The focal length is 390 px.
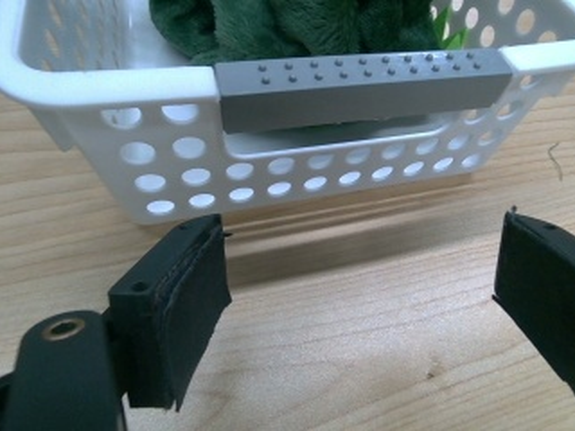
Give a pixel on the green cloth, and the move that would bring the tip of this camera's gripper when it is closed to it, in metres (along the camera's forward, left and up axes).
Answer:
[300, 27], offset (0.019, 0.015, 0.071)

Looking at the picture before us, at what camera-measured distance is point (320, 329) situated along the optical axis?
0.136 meters

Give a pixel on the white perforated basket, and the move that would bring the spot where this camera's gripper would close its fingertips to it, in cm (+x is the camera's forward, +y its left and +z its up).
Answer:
(300,180), offset (3.3, 1.4, 2.0)

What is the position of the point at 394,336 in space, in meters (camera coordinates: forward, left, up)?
(0.136, -0.038, -0.043)

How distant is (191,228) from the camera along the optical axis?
0.090 m

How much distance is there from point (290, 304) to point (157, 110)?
80mm

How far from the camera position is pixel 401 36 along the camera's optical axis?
0.166m

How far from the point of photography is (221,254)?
0.316ft

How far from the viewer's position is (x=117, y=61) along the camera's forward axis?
183mm

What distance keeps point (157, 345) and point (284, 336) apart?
0.073 m

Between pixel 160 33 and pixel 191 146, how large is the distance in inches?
4.30

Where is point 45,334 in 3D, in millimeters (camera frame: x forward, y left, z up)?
(64, 37, -19)

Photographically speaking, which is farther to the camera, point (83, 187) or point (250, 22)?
point (83, 187)

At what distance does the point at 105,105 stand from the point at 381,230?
4.37 inches

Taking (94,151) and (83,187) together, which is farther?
(83,187)

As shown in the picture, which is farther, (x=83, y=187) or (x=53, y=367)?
(x=83, y=187)

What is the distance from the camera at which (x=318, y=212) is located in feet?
0.535

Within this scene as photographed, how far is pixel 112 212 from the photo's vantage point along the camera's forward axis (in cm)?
15.9

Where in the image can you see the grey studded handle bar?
(363, 85)

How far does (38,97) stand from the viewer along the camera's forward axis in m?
0.085
